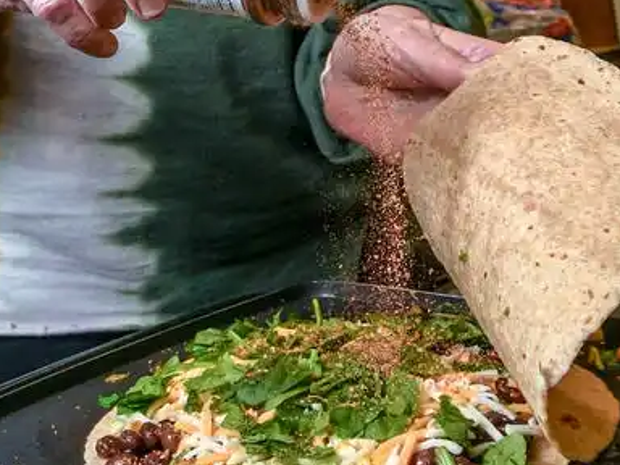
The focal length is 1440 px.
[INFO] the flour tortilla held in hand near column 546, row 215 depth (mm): 661
